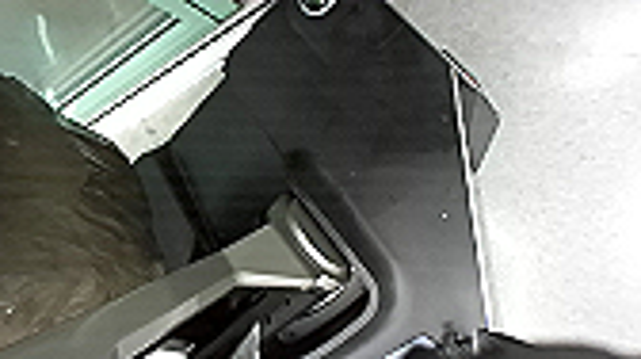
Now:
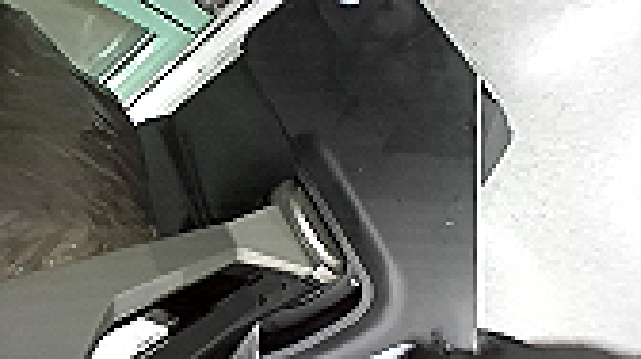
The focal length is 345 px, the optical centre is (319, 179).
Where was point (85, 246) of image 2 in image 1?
[94, 297]
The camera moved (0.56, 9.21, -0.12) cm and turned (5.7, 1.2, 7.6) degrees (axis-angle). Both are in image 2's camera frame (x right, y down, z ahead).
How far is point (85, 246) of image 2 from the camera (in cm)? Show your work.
Same point in image 1: (94, 297)
Lens distortion: small
Corrected for the turn = (94, 297) rotated by (-5.7, -1.2, -7.6) degrees = (94, 370)
Parallax in y = 370 − 246 = 124 px
Pixels from centre = 370 − 179 = 191 px
Depth = (focal length × move down − pixels from centre × move ahead) ÷ parallax = (345 × 9.21 − 191 × (-0.12)) ÷ 124 = (3177.45 − (-22.92)) ÷ 124 = 3200.37 ÷ 124 = 25.8 cm
